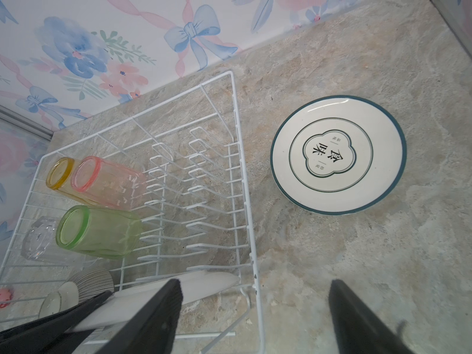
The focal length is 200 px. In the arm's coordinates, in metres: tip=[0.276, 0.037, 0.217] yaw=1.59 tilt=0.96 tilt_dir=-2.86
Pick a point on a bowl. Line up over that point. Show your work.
Bowl: at (91, 279)
Spot straight below the gripper: (304, 282)
Error right in the image ~ -0.344 m
Error up in the image ~ 0.006 m
Image right, in the arm's axes = (cos(yaw), sin(yaw)) = (cos(1.59), sin(1.59)) = (-0.019, 1.000)
Image up, in the arm's axes = (-sin(yaw), cos(yaw)) = (-1.000, -0.019)
Move = error right * image right + error up * image up = -0.344 * (-0.019, 1.000) + 0.006 * (-1.000, -0.019) = (0.001, -0.344) m
Target = tip + move = (0.276, 0.037) + (0.001, -0.344) = (0.277, -0.307) m
Length of the move = sqrt(0.001**2 + (-0.344)**2) = 0.344 m
Lined up before the move (within 0.02 m)? 0.344 >= 0.02, so no
